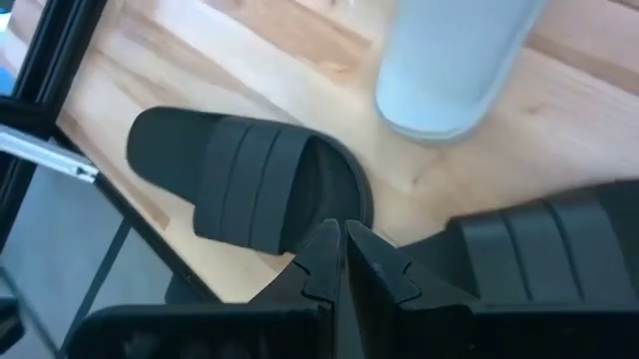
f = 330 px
In the real world, how wide is the black slide @ (270, 178)? 0.098 meters
What's the range from the camera to the black slide @ (270, 178)? 0.239 meters
Find the distance between the light grey slide @ (455, 39) and the black slide @ (270, 178). 0.167 meters
